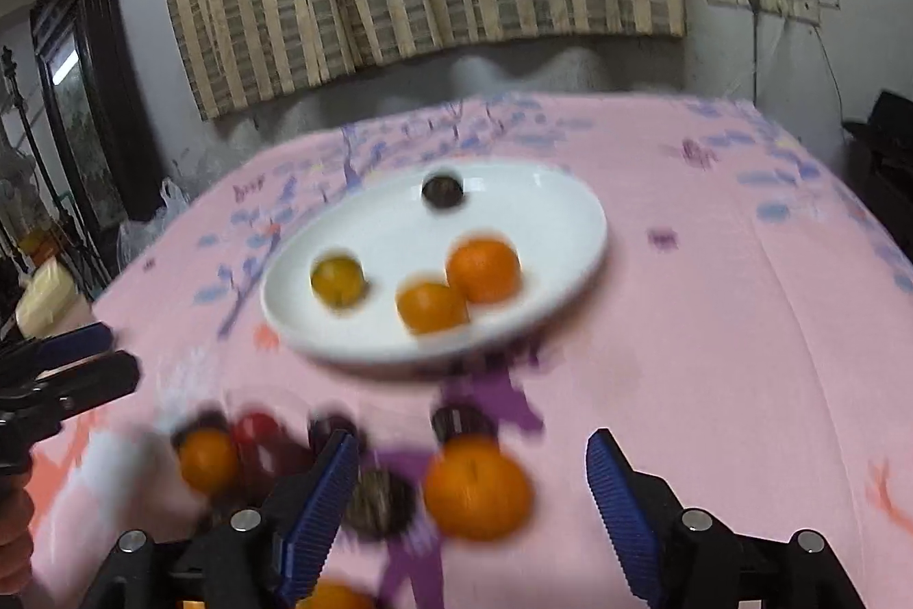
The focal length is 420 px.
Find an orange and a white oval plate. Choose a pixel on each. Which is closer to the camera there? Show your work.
Orange: pixel (484, 268), depth ≈ 24.4 cm
White oval plate: pixel (553, 219), depth ≈ 31.8 cm
Compare the depths: 24.4 < 31.8
Closer to the camera: orange
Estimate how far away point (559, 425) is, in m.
0.20
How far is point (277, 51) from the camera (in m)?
0.82
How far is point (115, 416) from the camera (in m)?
0.26
